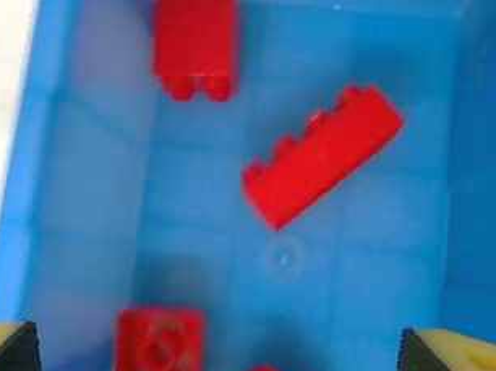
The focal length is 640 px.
After flipping this image so top swaps with bottom, is the red lego at (341, 140) on the right or left?
A) left B) right
=> B
If the robot turns its camera a little to the right, does the red lego at (341, 140) move toward the middle of the view?
A) no B) yes
=> B
